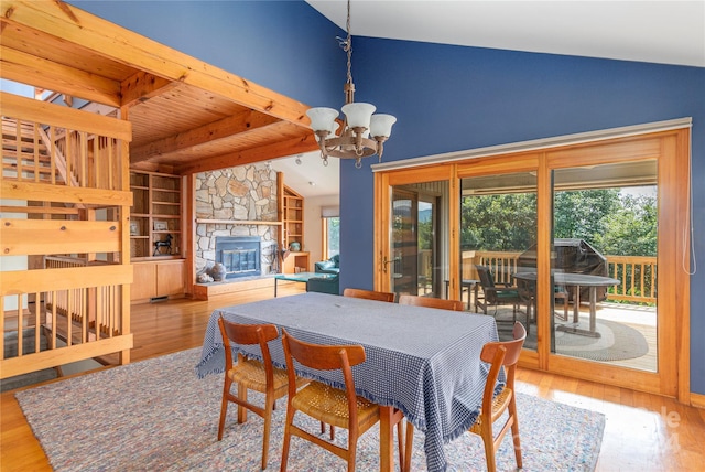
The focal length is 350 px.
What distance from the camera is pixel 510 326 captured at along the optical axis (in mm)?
3529

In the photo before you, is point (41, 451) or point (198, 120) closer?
point (41, 451)

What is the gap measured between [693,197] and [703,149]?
0.34 m

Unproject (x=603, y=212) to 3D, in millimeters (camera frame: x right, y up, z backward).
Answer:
(2120, 200, -2996)

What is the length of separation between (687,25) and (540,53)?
1192 millimetres

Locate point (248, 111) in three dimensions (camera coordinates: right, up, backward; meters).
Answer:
(-1.28, 1.52, -4.36)

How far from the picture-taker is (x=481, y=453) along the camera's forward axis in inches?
80.5

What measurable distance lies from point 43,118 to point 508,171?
4.13 metres

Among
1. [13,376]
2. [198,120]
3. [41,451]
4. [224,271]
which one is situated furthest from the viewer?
[224,271]

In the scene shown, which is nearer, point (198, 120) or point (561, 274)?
point (561, 274)

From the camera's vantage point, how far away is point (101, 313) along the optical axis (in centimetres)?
363

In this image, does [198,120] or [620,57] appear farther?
[198,120]

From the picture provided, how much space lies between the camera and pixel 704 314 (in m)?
2.55

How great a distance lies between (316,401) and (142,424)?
55.5 inches

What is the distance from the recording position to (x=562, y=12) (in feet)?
7.70

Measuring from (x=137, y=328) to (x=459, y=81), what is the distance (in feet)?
16.6

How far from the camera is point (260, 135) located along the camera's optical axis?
17.1ft

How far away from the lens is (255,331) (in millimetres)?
1809

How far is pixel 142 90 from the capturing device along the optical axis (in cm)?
335

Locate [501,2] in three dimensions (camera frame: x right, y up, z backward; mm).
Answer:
(1037, 1619, -2461)

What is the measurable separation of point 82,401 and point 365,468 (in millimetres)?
2227

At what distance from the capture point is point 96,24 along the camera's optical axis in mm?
2223

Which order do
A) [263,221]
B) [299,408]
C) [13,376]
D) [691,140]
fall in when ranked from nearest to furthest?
[299,408]
[691,140]
[13,376]
[263,221]
